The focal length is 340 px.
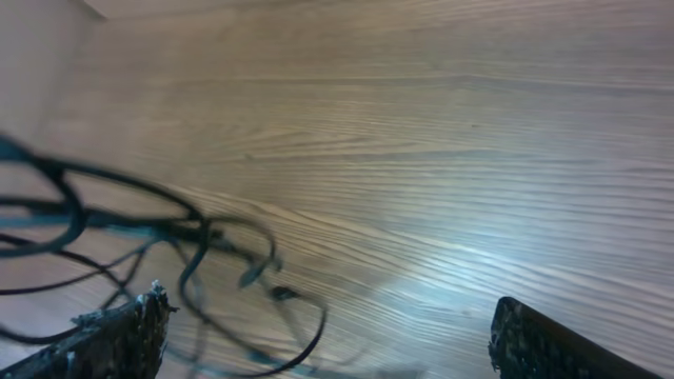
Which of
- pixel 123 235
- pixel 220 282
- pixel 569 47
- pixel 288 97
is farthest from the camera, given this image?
pixel 123 235

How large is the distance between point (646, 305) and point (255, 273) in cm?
43.7

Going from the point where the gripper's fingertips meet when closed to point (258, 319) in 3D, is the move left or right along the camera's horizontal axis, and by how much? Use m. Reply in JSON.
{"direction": "left", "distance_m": 0.102}

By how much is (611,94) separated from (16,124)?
1.138 m

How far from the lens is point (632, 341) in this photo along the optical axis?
12.28 inches

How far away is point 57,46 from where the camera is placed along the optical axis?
33.09 inches

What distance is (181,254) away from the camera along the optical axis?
1.801 feet

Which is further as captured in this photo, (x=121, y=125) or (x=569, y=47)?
(x=121, y=125)

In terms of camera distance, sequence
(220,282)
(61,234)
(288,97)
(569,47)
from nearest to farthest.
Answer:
(569,47) → (220,282) → (288,97) → (61,234)

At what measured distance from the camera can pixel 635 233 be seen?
1.094 ft

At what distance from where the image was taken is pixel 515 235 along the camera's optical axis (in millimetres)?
373

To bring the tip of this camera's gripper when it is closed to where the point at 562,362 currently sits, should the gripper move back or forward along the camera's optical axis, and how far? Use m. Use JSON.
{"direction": "back", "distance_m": 0.028}

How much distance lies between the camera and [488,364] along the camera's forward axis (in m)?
0.349

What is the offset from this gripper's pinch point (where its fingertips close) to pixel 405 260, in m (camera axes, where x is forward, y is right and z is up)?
(0.317, 0.087, -0.053)

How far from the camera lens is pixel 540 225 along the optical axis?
367 mm

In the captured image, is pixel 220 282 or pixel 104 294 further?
pixel 104 294

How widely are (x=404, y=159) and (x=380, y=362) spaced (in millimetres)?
248

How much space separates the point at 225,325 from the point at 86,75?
2.421 ft

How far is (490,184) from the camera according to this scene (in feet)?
1.307

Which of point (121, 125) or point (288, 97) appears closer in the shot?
point (288, 97)

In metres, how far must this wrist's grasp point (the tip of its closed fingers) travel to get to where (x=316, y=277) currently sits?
0.364

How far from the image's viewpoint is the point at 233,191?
54.5 centimetres

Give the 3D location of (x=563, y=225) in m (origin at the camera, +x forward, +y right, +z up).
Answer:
(0.359, 0.243, -0.041)

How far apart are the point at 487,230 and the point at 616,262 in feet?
0.394

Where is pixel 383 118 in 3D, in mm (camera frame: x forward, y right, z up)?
(478, 70, 96)

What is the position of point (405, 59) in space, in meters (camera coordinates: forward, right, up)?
(0.491, 0.104, 0.184)

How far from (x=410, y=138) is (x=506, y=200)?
141mm
